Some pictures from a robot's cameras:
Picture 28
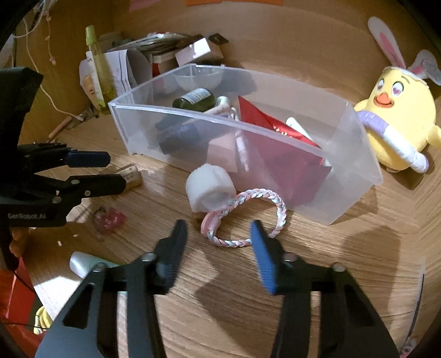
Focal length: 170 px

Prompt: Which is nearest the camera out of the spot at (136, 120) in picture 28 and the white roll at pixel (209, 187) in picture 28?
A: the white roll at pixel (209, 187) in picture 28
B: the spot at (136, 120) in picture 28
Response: A

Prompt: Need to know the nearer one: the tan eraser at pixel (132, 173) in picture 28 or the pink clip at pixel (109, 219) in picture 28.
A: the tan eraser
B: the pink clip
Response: B

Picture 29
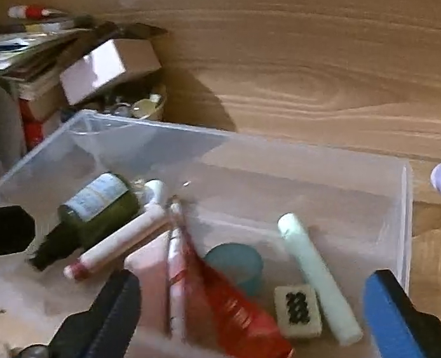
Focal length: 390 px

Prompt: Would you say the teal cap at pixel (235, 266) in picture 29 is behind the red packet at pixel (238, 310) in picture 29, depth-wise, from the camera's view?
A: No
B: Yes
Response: B

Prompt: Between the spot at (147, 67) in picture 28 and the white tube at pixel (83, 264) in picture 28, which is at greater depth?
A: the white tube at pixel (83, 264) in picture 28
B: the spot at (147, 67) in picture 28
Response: B

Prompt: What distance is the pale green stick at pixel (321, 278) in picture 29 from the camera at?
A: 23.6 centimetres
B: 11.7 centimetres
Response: A

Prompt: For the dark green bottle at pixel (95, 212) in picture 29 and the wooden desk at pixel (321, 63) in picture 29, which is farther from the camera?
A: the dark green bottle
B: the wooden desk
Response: B

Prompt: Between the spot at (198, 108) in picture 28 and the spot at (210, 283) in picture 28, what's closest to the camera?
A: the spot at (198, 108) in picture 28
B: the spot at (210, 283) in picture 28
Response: B

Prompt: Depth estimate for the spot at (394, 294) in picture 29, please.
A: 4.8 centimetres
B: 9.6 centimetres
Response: B

